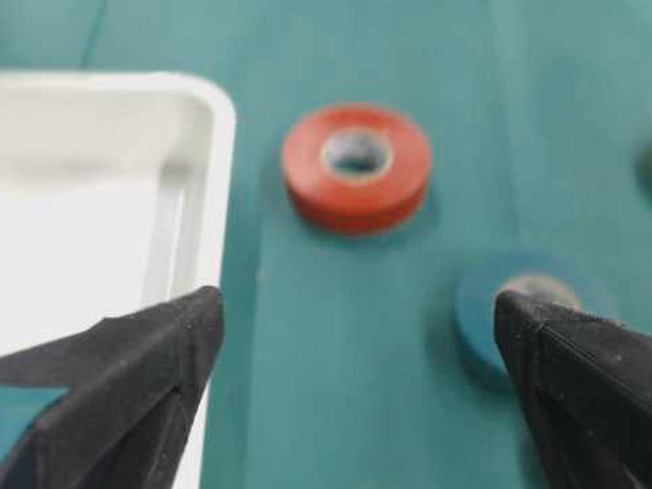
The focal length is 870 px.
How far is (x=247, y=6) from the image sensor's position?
1.765 feet

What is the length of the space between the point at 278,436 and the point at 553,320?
0.233 meters

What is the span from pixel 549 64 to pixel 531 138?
65 millimetres

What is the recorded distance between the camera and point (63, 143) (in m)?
0.442

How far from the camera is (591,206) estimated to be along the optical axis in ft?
1.438

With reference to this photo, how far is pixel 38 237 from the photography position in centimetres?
41.7

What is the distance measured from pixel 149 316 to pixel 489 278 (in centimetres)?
26.6

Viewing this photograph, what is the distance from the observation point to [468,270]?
0.412 metres

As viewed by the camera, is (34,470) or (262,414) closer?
(34,470)

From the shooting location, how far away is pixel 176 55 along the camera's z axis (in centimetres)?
50.7

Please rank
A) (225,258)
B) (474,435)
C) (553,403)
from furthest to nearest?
(225,258) → (474,435) → (553,403)

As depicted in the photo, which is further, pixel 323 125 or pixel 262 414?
pixel 323 125

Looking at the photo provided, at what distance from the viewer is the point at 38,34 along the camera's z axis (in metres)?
0.516

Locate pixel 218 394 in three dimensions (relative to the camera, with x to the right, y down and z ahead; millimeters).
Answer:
(-46, 64, 367)

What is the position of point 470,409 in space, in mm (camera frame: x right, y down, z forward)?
(61, 70, 365)

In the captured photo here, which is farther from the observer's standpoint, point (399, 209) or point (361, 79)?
point (361, 79)

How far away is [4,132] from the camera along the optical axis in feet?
1.436

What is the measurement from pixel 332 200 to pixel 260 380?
0.308ft

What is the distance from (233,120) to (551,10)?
0.796 ft

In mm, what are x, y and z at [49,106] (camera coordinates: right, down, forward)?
(-135, -67, 429)

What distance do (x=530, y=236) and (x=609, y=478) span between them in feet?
1.004

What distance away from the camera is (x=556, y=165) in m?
0.456

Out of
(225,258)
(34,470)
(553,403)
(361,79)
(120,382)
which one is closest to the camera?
(34,470)
